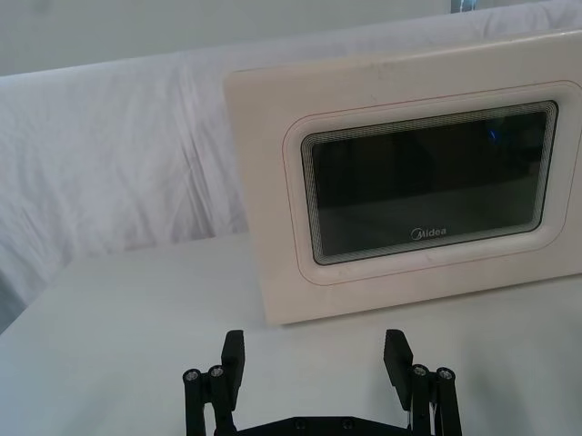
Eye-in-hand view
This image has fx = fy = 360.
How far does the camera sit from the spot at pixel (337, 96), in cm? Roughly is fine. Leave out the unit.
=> 28
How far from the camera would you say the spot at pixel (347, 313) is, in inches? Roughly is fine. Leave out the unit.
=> 15
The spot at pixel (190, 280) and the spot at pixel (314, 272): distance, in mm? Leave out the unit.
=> 230
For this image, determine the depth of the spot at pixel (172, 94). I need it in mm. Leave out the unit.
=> 588
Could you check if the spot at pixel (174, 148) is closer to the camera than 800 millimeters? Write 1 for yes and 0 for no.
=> 1
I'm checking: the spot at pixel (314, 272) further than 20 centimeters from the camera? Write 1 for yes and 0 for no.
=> 1
